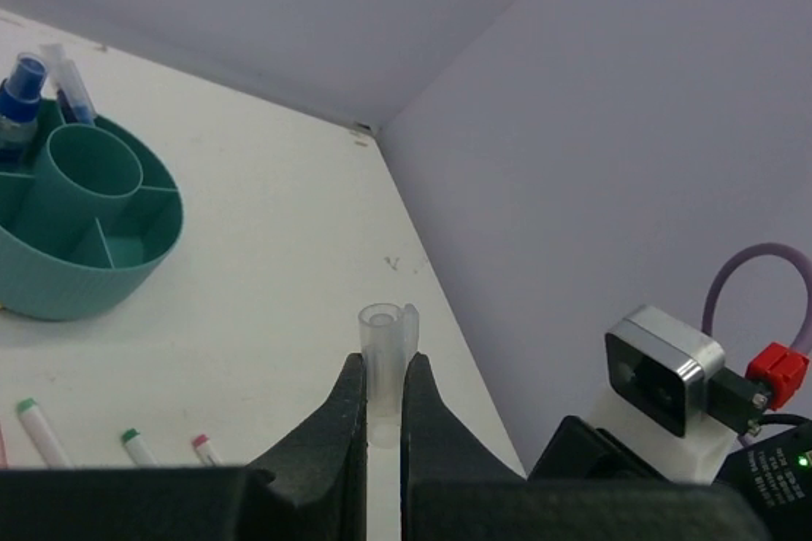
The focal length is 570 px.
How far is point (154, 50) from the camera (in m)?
0.688
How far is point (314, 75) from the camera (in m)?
0.840
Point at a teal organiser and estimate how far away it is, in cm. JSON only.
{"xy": [53, 238], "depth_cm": 40.1}
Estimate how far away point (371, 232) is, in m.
0.816
